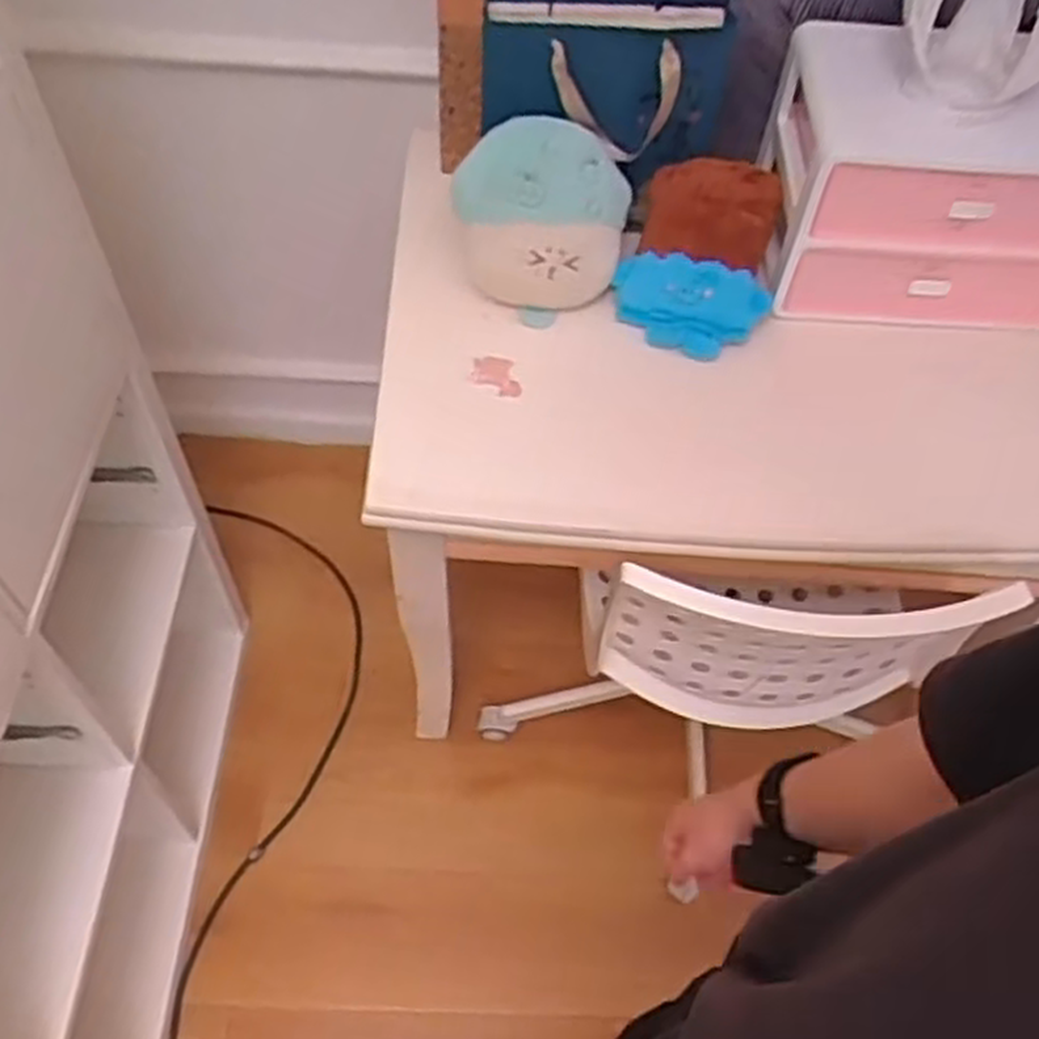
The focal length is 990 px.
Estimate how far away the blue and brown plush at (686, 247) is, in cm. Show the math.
Edge pixels: (696, 158), (696, 361)
Actual size: about 23.7 cm
Apparent size = 361 - 158 = 203 px
Depth = focal length * actual size / apparent size = 990 * 23.7 / 203 = 115.6 cm
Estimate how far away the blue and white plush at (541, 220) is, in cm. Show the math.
Edge pixels: (534, 116), (534, 324)
Actual size: about 23.8 cm
Apparent size = 324 - 116 = 208 px
Depth = focal length * actual size / apparent size = 990 * 23.8 / 208 = 113.3 cm
